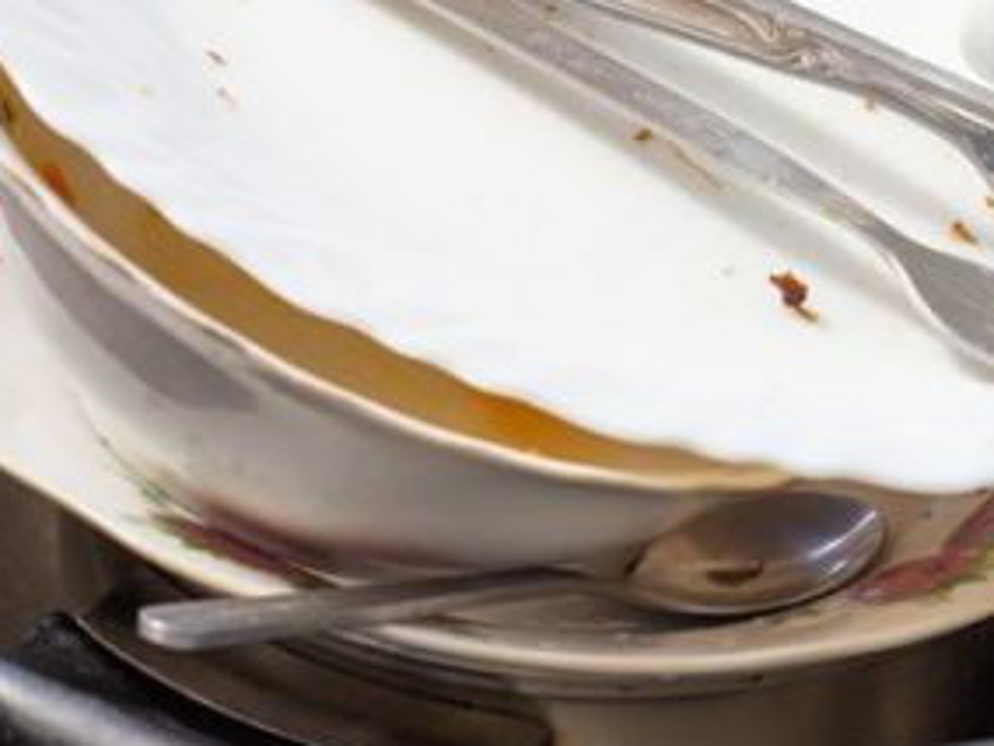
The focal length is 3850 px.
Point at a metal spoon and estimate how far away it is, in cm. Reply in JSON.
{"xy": [656, 579], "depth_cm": 56.4}
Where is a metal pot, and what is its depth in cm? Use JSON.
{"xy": [442, 726], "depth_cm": 57.3}
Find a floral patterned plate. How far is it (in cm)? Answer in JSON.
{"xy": [554, 635], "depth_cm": 56.0}
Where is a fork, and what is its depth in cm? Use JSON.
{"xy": [708, 134], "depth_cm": 61.6}
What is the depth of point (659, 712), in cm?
57.5
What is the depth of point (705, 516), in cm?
56.4
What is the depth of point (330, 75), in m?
0.618
